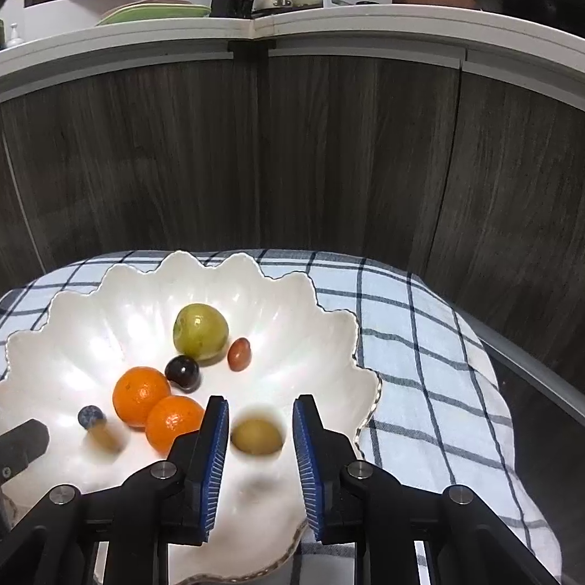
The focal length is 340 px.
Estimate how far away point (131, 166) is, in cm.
49.0
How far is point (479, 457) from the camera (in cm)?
20.6
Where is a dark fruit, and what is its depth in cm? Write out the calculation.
Position in the image: (182, 370)
Endpoints: (169, 362), (199, 381)
Apparent span = sqrt((199 - 169)**2 + (381 - 362)**2) = 36 px
Real span ~ 2.8 cm
Distance = focal length * real span / apparent span = 340 * 2.8 / 36 = 26.4 cm
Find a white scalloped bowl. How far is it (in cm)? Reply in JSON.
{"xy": [68, 365], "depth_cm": 27.2}
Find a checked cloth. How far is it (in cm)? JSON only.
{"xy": [441, 428], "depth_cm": 23.3}
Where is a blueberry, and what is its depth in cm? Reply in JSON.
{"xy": [90, 415], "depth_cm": 23.4}
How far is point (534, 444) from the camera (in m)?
0.356
